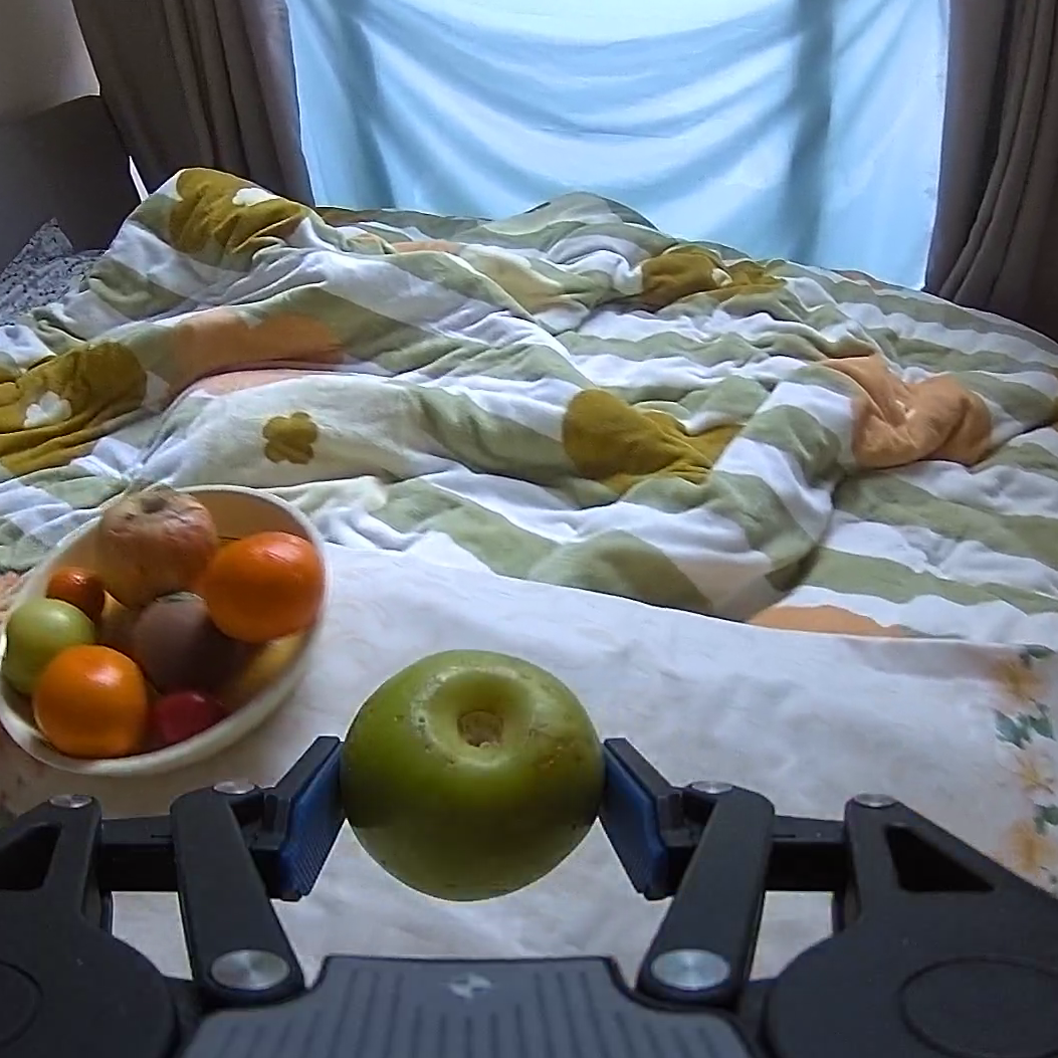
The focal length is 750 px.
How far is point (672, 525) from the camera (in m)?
0.575
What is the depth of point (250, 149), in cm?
131.7
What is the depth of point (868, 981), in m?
0.050
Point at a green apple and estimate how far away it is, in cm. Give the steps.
Pixel: (470, 767)
Endpoints: (342, 775), (602, 775)
Apparent size = 602 − 342 = 260 px
True size ≈ 4.3 cm
Distance = focal length × true size / apparent size = 750 × 4.3 / 260 = 12.4 cm
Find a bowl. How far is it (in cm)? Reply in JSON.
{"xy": [242, 512], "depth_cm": 42.2}
